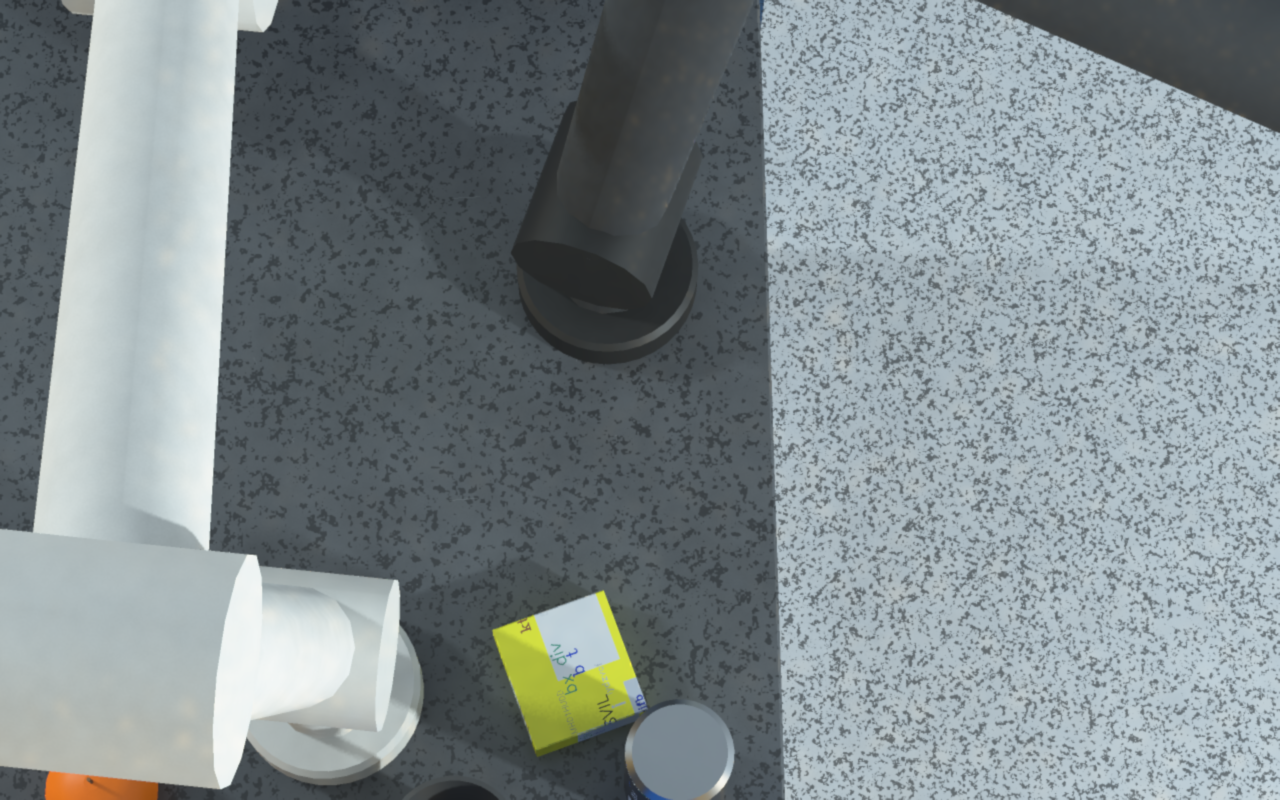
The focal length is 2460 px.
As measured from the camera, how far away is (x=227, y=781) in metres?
0.955

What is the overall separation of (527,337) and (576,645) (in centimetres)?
22.5

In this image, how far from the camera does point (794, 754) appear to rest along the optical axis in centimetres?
225.9

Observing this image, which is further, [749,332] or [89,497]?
[749,332]

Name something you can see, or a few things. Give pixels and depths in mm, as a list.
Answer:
- box (570, 673): 1588 mm

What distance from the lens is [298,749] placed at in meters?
1.563

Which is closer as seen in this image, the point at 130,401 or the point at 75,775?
the point at 130,401

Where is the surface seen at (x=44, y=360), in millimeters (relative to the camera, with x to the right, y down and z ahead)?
(-406, -27, 1677)

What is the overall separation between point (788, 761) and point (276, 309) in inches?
31.14

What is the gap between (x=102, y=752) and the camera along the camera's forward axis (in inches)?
36.34

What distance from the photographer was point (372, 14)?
5.770 ft

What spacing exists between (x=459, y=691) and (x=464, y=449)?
0.165 metres

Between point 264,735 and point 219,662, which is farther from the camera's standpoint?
point 264,735

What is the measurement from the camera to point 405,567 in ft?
5.367

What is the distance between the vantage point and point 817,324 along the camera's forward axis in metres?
2.386

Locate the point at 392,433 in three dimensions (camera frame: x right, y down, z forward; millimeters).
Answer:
(-168, 23, 1664)

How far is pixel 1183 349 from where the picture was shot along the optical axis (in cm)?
238.3

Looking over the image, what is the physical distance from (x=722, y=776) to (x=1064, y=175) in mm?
1125
